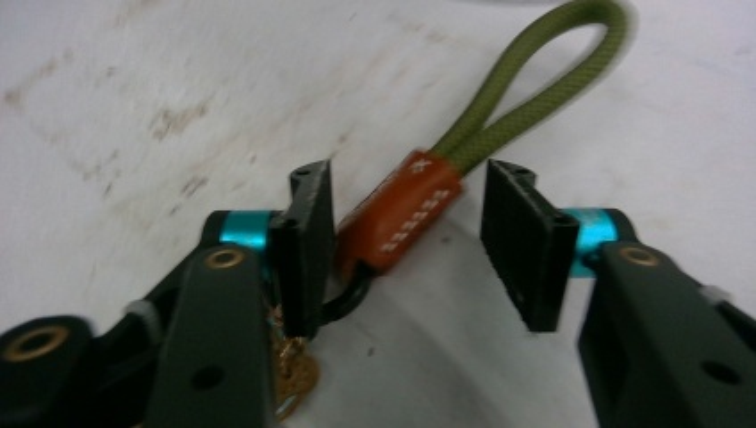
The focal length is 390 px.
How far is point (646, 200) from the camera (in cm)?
10.8
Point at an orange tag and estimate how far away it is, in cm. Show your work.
Position in the image: (402, 207)
Opposite edges: (340, 271), (447, 164)
Size in pixels = sqrt((447 - 340)^2 + (271 - 164)^2) = 151 px
Actual size: about 4.0 cm
Depth = focal length * actual size / size in pixels = 390 * 4.0 / 151 = 10.3 cm
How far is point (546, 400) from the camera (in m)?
0.090
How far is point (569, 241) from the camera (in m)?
0.071
